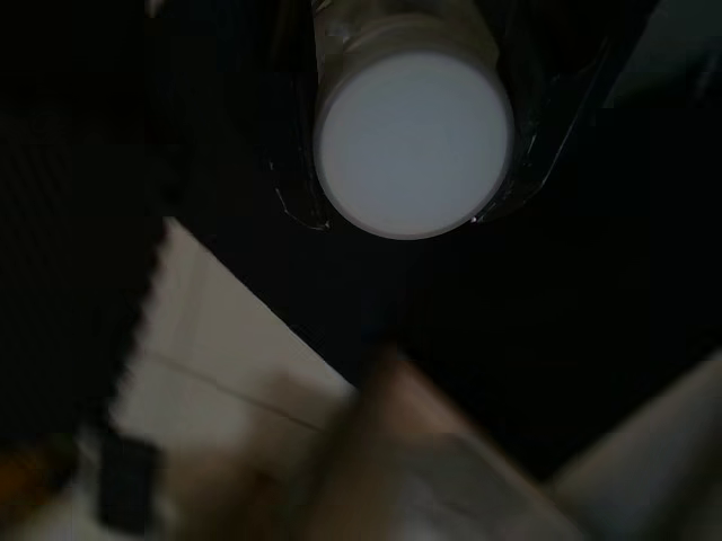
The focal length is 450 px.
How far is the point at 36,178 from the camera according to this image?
21.98 inches

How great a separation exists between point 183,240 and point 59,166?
22.3cm

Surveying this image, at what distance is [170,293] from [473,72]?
2.676ft

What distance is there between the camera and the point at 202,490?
2.865 ft

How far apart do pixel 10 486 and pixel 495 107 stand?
1055 millimetres

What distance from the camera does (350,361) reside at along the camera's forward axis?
73.6cm

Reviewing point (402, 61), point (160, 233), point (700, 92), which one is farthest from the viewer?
point (160, 233)

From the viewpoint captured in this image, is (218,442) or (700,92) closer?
(700,92)

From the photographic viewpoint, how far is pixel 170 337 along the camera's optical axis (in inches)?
32.23

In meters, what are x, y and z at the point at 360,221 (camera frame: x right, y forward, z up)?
(0.000, 0.083, 0.011)

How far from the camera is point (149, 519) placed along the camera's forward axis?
891mm

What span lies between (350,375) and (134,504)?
0.543 metres

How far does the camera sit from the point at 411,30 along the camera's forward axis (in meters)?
0.068

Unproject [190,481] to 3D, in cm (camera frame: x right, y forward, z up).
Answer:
(-34.0, 87.5, -40.4)

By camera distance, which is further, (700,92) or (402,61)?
(700,92)

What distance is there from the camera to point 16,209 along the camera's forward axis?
559mm

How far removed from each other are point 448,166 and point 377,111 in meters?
0.015

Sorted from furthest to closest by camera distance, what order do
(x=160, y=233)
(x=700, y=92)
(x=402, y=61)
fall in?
(x=160, y=233) → (x=700, y=92) → (x=402, y=61)

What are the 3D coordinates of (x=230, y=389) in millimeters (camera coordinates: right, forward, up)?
(-240, 815, -204)

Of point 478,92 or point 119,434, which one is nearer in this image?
point 478,92

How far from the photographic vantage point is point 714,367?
2.024 ft

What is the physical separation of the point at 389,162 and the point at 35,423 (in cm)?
97.9

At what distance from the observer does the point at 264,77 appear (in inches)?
2.59
